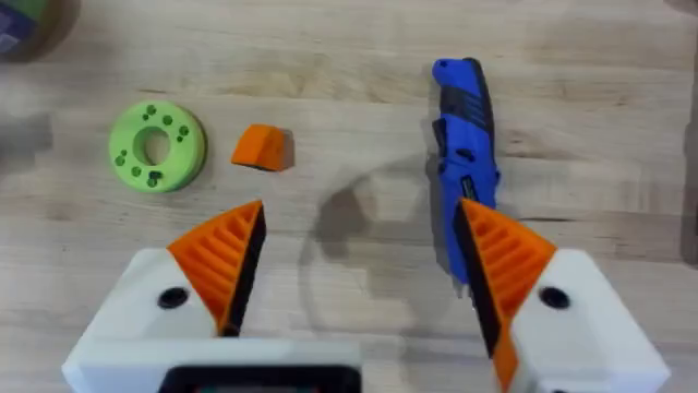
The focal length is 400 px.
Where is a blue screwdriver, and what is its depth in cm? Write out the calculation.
Position in the image: (467, 130)
Edges: (438, 175), (498, 170)
Apparent size = √((498 - 438)² + (175 - 170)²) = 60 px
True size ≈ 5.3 cm
Distance from the camera = focal length · true size / apparent size = 400 · 5.3 / 60 = 35.3 cm
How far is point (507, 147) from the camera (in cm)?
39.0
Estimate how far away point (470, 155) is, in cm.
35.3
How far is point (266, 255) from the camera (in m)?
0.397
